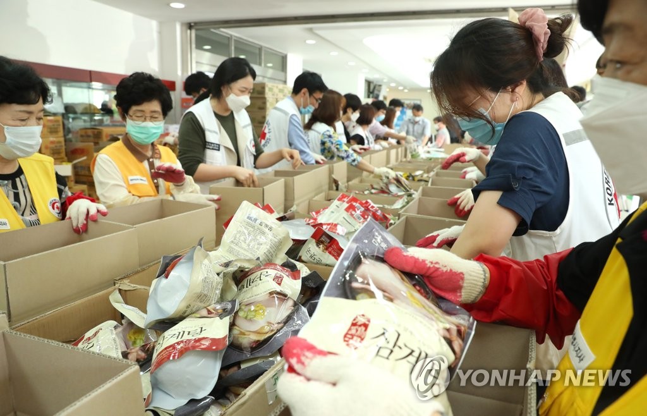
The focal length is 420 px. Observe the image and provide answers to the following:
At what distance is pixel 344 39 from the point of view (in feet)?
24.3

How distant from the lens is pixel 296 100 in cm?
342

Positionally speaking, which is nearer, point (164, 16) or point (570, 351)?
point (570, 351)

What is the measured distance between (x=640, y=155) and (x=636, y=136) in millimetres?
28

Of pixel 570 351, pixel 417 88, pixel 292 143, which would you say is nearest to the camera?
pixel 570 351

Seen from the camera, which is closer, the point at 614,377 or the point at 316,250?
the point at 614,377

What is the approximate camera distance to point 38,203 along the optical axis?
4.87ft

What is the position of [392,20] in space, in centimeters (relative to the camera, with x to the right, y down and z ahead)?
(93, -252, 560)

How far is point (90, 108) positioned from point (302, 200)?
4167 mm

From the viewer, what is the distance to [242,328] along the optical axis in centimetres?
91

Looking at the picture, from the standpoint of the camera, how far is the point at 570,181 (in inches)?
39.4

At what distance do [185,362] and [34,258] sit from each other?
0.52 meters

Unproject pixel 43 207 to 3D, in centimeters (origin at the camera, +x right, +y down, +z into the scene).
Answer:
(-101, 0, 150)

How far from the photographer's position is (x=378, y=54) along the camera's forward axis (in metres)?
9.04

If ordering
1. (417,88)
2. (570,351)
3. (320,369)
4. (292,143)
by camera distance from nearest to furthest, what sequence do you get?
(320,369), (570,351), (292,143), (417,88)

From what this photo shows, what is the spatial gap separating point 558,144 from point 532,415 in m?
0.69

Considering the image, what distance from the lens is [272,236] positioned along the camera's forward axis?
1286mm

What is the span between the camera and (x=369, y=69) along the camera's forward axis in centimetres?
1223

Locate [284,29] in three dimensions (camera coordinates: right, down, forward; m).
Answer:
(-0.65, -2.92, 6.80)

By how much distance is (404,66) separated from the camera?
1180cm

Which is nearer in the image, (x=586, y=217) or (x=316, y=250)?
(x=586, y=217)

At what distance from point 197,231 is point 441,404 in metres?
1.20

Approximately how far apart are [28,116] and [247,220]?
35.6 inches
